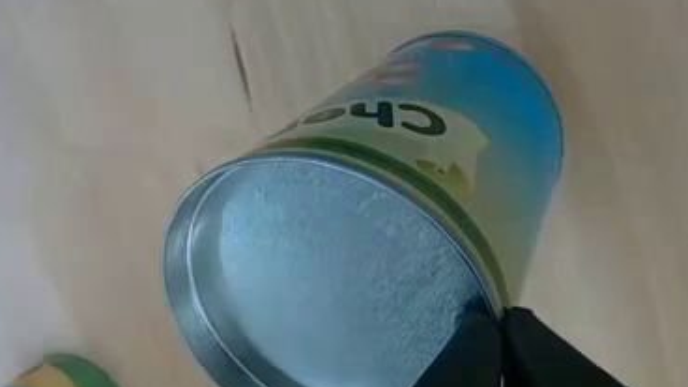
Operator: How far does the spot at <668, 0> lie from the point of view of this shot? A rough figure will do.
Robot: 0.18 m, roughly.
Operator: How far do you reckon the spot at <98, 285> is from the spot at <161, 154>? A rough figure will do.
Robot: Straight line: 0.09 m.
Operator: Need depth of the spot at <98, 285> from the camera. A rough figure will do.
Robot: Estimated at 0.33 m.
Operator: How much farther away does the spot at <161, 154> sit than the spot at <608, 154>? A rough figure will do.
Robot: The spot at <161, 154> sits 0.10 m further back.
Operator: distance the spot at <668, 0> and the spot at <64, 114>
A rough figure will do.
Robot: Around 0.26 m.
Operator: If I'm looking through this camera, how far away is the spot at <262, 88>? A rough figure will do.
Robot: 0.27 m or so.
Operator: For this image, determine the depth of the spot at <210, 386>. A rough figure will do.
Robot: Around 0.33 m.
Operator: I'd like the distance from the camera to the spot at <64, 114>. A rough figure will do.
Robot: I'd say 0.31 m.
